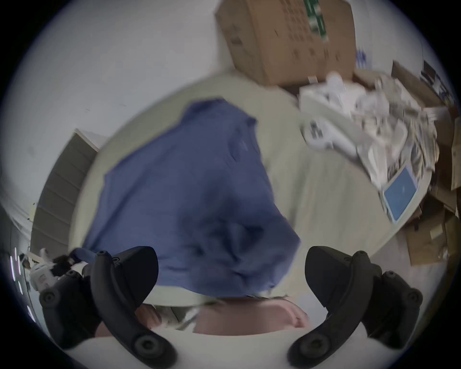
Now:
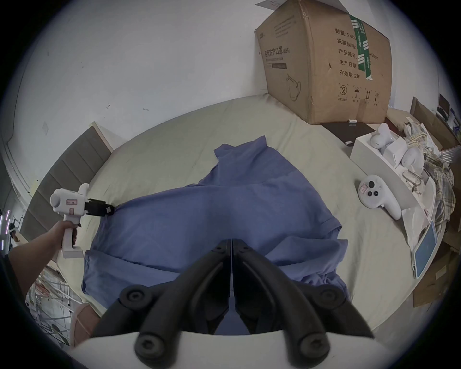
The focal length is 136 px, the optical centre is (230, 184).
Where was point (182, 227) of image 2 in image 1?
[154, 188]
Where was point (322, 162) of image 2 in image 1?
[269, 116]
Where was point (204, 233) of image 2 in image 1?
[168, 187]
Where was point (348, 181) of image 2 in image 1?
[294, 128]
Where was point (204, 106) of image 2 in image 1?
[175, 90]
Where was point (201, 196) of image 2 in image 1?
[166, 161]
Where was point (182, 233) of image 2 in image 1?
[154, 191]
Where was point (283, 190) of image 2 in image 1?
[227, 143]
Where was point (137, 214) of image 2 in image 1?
[123, 189]
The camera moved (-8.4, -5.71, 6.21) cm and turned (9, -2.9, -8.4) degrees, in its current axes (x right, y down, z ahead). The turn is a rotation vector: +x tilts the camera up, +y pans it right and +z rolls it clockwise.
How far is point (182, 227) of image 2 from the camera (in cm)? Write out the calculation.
In image 1: (154, 188)
Lens distortion: too large to triangulate
Estimated depth ≈ 26.1 cm
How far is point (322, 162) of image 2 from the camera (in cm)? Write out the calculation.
In image 1: (269, 116)
Lens distortion: too large to triangulate
Estimated depth ≈ 28.8 cm
